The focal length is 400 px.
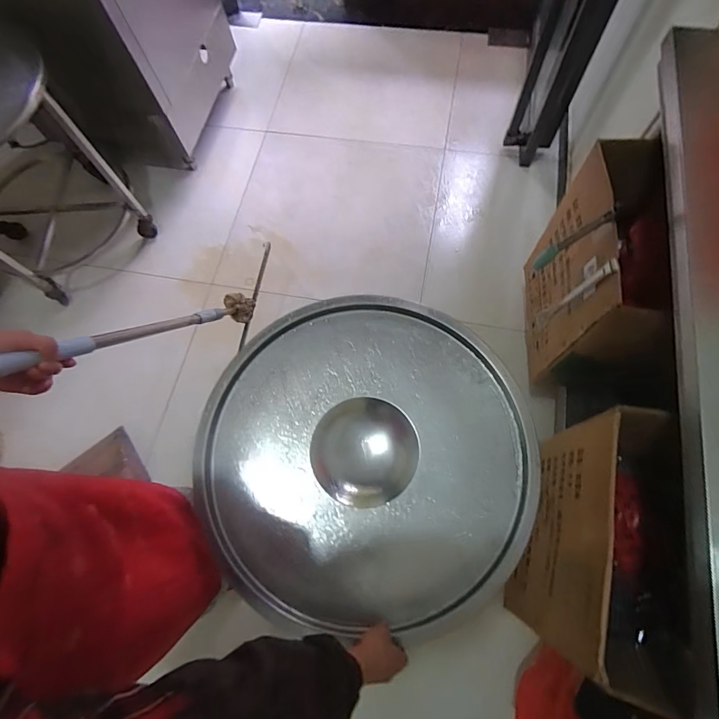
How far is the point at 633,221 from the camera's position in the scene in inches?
36.53

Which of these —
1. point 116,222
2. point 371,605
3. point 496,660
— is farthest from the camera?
point 116,222

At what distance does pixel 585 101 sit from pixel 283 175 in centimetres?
109.8

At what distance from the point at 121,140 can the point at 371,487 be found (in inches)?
61.77

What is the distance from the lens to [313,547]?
708mm

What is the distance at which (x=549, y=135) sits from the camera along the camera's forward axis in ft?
4.88

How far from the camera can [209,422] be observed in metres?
0.75

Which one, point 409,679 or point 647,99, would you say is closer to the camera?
point 647,99

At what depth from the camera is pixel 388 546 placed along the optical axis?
0.70 m

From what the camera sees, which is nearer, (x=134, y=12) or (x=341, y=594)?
(x=341, y=594)

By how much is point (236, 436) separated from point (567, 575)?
62.8 centimetres

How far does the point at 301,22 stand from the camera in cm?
180.7

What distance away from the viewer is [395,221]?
1.52 meters

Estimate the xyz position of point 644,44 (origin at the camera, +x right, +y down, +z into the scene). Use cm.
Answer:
(74.7, -82.6, 105.2)

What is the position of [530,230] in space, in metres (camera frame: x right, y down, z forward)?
(0.658, -0.495, 1.543)

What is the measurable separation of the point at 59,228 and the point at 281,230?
0.76m

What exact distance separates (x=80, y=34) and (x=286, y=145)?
71.1 centimetres

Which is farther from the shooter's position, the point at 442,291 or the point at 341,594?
the point at 442,291

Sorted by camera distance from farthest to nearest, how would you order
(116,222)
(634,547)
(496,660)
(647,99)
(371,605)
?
(116,222) → (496,660) → (647,99) → (634,547) → (371,605)

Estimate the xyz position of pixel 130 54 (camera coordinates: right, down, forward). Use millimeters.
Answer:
(-666, -887, 1167)

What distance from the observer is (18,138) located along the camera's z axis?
1550mm

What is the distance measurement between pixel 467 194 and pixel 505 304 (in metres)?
0.46

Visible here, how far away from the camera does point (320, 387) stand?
0.80 metres
